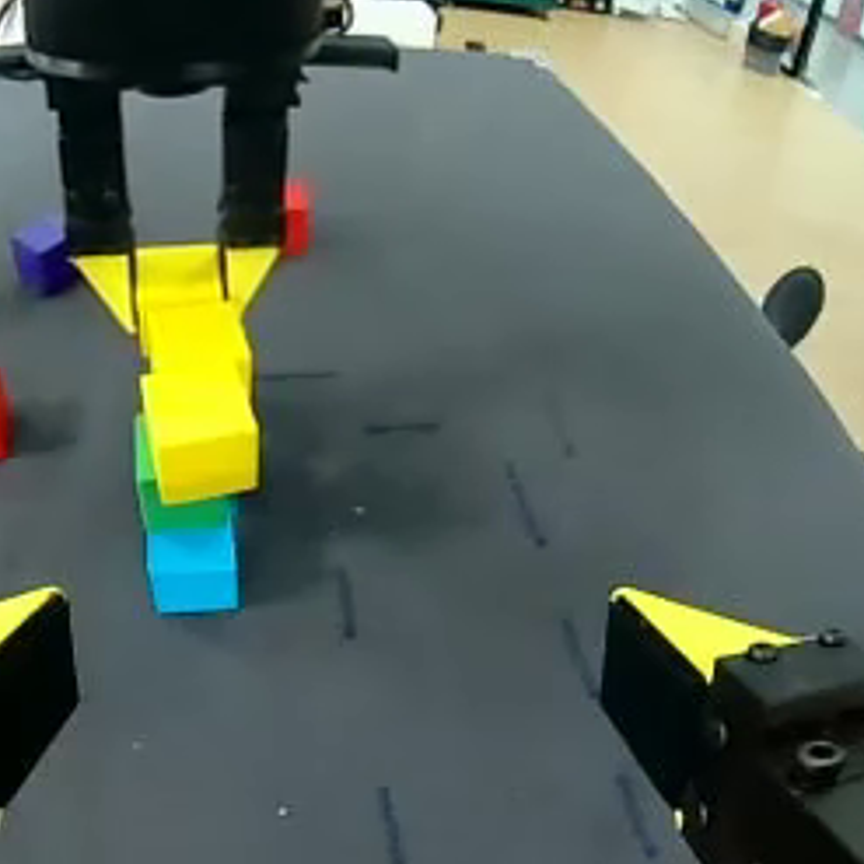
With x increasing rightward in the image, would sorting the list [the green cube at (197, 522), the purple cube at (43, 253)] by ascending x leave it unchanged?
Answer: no
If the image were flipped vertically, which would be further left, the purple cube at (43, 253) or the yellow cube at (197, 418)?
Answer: the purple cube
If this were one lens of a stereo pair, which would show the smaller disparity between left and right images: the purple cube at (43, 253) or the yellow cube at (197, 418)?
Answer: the purple cube
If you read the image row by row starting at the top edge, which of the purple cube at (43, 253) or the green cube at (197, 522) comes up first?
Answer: the purple cube
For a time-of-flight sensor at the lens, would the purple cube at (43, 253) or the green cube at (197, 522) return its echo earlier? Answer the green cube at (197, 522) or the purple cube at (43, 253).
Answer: the green cube
